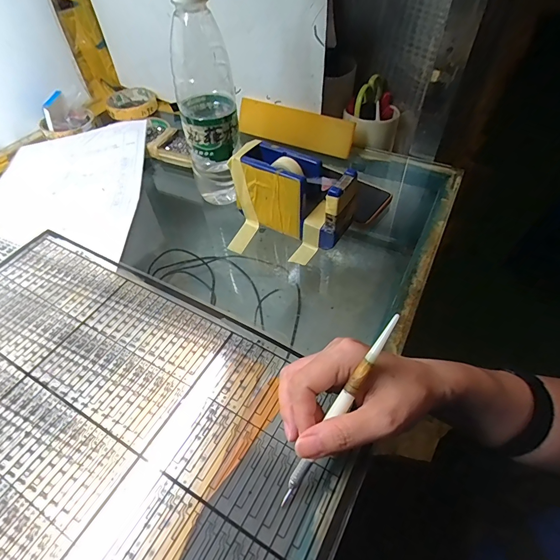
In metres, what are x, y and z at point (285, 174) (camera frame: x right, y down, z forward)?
(0.005, -0.108, 0.370)

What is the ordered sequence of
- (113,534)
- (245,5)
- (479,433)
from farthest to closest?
(245,5), (479,433), (113,534)

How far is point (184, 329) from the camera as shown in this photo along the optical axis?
341 mm

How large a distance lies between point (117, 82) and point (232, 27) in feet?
1.022

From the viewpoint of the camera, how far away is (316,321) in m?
0.547

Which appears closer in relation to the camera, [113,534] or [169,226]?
[113,534]

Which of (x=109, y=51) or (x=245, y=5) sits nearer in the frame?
(x=245, y=5)

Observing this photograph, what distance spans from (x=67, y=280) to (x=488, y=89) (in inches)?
29.02

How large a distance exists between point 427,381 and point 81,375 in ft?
0.937

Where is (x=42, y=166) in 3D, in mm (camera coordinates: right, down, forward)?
(-358, -171, 544)

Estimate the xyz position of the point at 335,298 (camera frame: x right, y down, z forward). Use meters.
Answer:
(0.089, 0.029, 0.574)

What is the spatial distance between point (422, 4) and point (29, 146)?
2.042ft

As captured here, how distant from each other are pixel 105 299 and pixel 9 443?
0.466 feet

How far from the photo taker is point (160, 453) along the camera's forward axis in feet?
0.885

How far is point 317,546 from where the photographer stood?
23.7cm

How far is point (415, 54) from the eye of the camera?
0.522 m

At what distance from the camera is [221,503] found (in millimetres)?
250

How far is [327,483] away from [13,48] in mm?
719

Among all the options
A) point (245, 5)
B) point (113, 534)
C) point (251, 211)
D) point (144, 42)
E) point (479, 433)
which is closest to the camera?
point (113, 534)

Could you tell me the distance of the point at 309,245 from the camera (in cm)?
41.4

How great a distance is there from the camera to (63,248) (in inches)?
16.63

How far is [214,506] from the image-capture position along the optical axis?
0.814ft

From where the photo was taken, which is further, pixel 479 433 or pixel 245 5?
pixel 245 5
